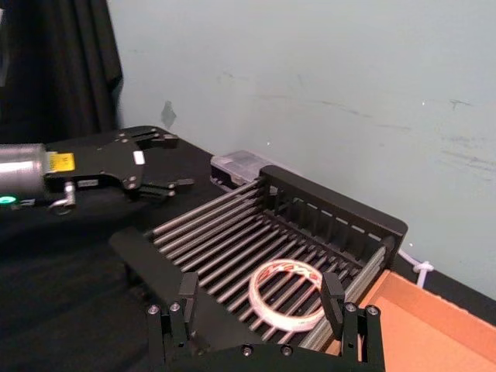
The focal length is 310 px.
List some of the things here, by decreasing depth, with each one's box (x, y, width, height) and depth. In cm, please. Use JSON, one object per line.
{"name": "black curtain", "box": [0, 0, 122, 143], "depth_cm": 90.7}
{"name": "black roller rack", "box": [111, 166, 297, 184], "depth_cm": 48.0}
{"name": "orange cardboard box", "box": [360, 270, 136, 102], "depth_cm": 33.5}
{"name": "white tape roll", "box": [249, 260, 75, 72], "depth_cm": 30.8}

